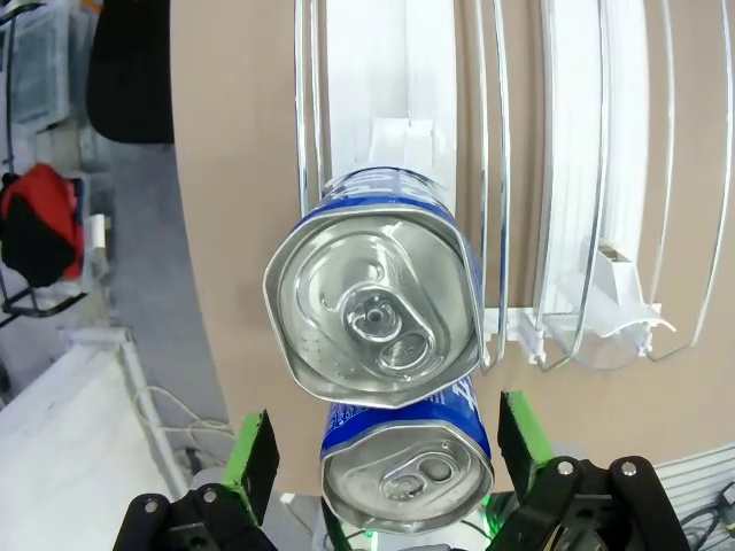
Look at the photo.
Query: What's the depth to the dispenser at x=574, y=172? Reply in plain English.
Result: Depth: 8.0 inches.
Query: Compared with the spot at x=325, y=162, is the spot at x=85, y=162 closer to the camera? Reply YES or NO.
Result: NO
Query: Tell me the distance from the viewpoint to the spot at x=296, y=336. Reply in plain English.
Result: 3.8 inches, roughly.
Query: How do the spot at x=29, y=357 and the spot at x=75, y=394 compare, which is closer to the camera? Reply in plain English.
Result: That would be the spot at x=75, y=394.
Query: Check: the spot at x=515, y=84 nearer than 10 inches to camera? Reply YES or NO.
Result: YES
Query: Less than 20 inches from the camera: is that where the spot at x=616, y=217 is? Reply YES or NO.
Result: YES
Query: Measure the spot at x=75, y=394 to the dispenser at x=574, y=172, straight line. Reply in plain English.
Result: About 57.3 inches.
